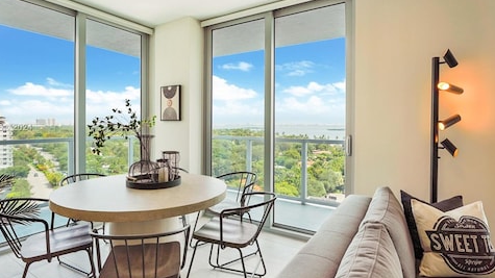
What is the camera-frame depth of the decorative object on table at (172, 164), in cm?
248.5
